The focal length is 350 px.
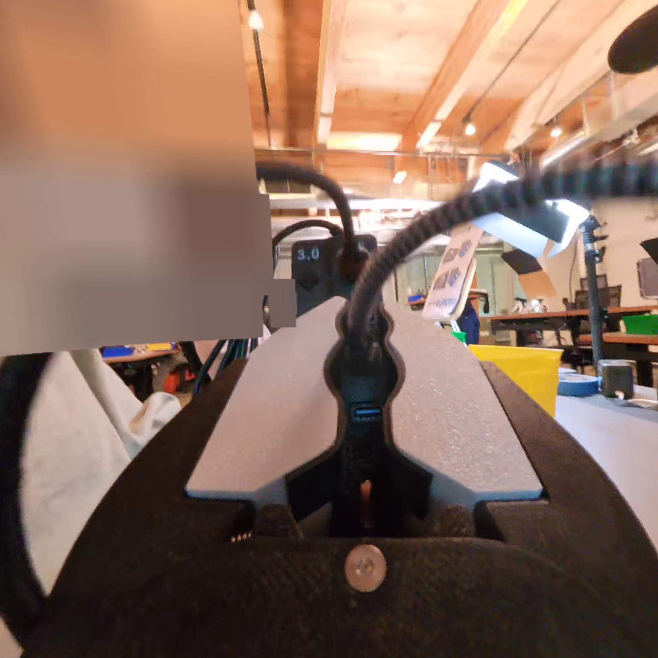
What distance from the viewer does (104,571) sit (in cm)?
5.7

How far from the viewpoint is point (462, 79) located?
122.24 inches

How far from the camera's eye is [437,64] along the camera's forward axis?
3.442 metres

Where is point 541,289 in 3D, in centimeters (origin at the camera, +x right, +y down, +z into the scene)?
(174.2, -32.1, 268.6)

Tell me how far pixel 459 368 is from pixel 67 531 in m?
0.218

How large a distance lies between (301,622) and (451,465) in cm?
3.6

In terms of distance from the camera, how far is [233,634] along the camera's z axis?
4.6cm

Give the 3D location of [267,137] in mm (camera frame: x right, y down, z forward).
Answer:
(-738, -2453, 4613)

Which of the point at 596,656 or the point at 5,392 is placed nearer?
the point at 596,656

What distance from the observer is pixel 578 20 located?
9.462ft

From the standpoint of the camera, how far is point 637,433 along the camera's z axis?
41.4cm

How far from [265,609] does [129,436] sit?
295mm

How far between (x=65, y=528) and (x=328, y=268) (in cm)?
18.8

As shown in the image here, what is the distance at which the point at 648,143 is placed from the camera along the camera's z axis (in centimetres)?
390.6

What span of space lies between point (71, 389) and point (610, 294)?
3884mm

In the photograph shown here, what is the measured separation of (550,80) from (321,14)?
99.78 inches

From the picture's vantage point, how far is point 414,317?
0.111m

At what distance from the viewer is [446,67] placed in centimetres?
334.6

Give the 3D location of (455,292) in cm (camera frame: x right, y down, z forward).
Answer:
(46.6, -13.3, 122.3)
